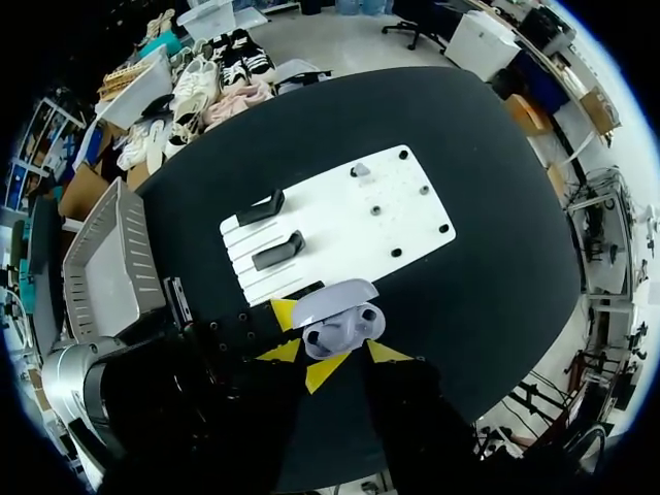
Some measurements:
**I'm about to grab the case located at (335, 309). How wide is it? Reply in plain English.**
roughly 4 centimetres

